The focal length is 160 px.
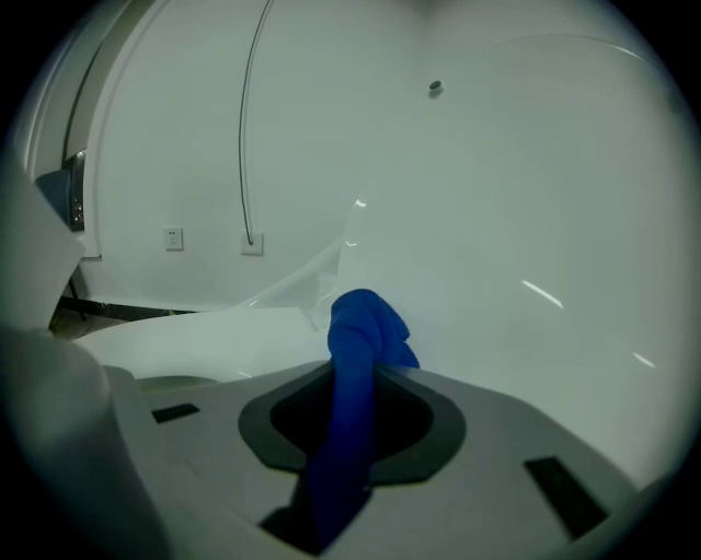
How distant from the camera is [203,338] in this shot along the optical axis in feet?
0.404

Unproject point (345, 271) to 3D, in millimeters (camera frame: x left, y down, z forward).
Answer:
(9, -12, 189)

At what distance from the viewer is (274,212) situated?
571 mm

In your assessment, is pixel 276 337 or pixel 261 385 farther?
pixel 276 337

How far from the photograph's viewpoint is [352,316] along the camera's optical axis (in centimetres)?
10.9

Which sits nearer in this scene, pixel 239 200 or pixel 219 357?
pixel 219 357

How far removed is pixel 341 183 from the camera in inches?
24.00

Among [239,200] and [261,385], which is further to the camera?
[239,200]

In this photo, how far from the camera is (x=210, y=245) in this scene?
20.64 inches

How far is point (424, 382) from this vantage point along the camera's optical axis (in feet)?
0.230

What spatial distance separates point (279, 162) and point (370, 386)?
2.325 feet

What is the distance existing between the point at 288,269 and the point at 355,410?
673 millimetres

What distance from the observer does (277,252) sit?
0.637m

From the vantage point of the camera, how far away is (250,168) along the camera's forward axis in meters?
0.472

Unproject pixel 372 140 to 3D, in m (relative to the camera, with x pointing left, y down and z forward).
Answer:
(-0.083, -0.596, 0.564)

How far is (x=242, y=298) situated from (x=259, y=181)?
48.8 cm

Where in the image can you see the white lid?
(527, 218)

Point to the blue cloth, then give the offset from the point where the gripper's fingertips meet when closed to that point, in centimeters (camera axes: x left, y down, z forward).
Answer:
(356, 360), offset (-0.9, -0.5, -1.0)

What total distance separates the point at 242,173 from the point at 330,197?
0.348 m
